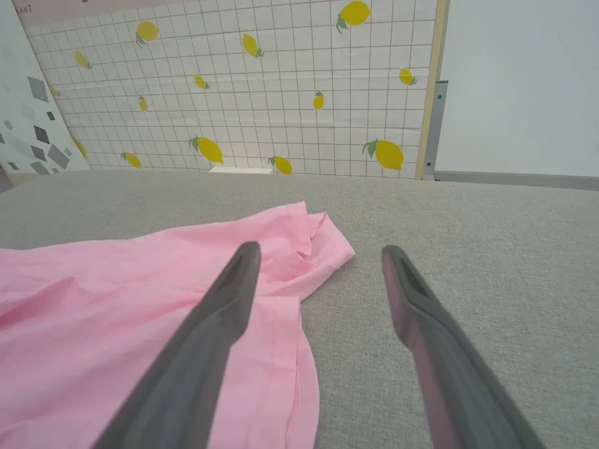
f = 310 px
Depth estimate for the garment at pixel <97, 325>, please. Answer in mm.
220
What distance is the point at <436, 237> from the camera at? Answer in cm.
30.0
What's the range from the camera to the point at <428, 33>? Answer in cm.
71.2
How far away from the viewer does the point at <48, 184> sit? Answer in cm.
52.5
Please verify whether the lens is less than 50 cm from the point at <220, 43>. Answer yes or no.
No
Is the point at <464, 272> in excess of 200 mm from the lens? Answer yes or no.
Yes
